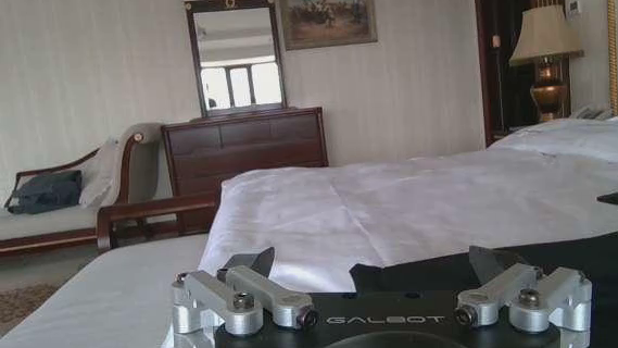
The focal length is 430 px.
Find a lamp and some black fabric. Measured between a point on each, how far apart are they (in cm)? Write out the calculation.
Lamp: pixel (549, 39), depth ≈ 252.5 cm
Black fabric: pixel (49, 191), depth ≈ 283.9 cm
Offset in the image plane ≈ 332.1 cm
Depth offset = 283.9 - 252.5 = 31.4 cm
Straight-line distance = √(offset in the image plane² + depth offset²) = √(332.1² + 31.4²) = 333.6 cm
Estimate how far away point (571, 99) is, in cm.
282.1
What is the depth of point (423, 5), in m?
3.813
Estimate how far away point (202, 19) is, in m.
3.420
